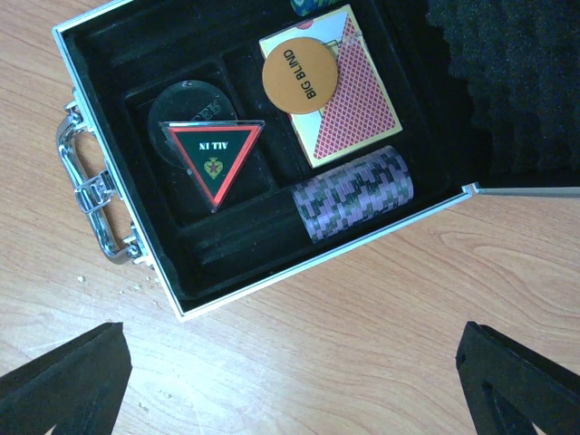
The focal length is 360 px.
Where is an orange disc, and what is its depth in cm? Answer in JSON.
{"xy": [301, 73], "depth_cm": 22.7}
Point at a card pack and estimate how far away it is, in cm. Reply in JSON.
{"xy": [353, 113], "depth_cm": 23.1}
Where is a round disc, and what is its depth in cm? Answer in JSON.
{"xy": [186, 100], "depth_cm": 24.3}
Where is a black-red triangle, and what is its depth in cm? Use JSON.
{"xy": [214, 159], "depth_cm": 23.8}
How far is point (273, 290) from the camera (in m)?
0.259
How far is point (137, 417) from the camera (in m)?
0.259
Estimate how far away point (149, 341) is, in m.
0.258
